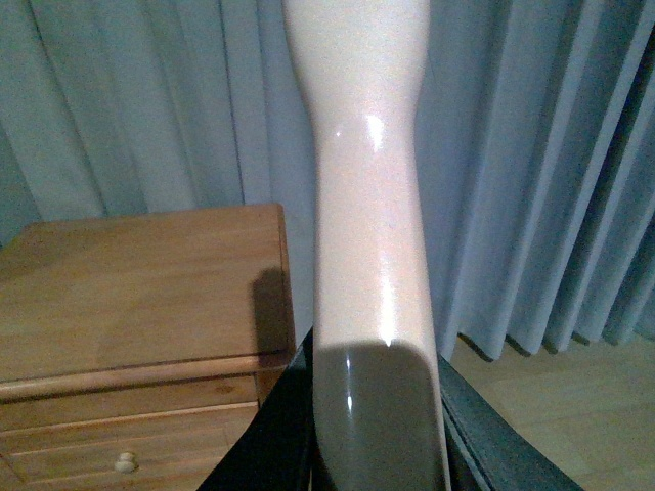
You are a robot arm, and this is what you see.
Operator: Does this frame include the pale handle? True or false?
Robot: true
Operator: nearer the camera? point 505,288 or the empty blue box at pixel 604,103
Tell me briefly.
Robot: This image doesn't seem to have an empty blue box in it.
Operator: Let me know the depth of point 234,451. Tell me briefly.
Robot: It's 6.3 centimeters away.
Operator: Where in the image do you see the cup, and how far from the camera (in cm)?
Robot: I don't see any cup in this image.
